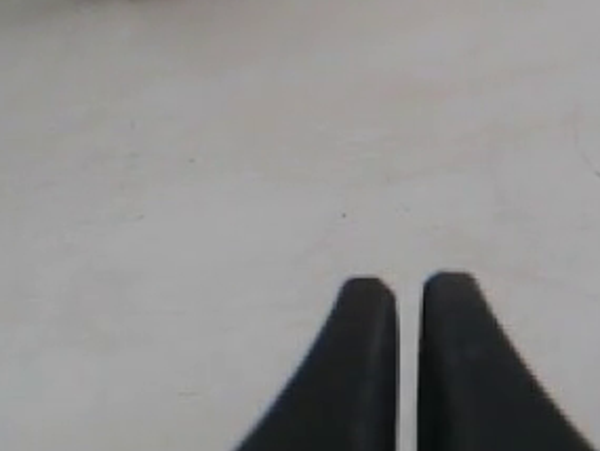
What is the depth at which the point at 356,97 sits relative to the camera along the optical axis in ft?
1.40

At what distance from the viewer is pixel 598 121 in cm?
35.9

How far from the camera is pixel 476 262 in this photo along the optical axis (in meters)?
0.36

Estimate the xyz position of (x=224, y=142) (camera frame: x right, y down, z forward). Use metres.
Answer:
(-0.033, -0.036, 0.455)

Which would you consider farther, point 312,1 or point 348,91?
point 312,1

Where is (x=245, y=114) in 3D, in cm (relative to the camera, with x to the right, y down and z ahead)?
(-2.4, -4.8, 45.7)

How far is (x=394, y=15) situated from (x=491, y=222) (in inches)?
4.86

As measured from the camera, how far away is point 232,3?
50.5 cm

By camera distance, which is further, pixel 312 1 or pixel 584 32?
pixel 312 1

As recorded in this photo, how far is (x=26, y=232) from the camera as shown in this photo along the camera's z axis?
49.0cm

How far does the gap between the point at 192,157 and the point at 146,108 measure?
0.05 m

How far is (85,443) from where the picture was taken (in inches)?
16.04

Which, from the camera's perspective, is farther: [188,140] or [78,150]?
[78,150]

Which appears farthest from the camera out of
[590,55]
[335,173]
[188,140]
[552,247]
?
[188,140]

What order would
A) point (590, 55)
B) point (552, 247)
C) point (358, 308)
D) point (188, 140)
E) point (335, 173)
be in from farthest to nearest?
1. point (188, 140)
2. point (335, 173)
3. point (590, 55)
4. point (552, 247)
5. point (358, 308)

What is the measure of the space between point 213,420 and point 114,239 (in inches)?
4.31

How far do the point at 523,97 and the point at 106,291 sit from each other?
0.19m

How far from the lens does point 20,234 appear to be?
492 mm

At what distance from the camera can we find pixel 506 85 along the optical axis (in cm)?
38.9

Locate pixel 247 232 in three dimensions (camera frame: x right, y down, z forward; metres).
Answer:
(-0.021, 0.003, 0.420)

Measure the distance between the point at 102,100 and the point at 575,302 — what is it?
27.5 cm

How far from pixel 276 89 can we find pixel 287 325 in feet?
0.39

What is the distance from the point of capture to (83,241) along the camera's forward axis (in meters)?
0.47
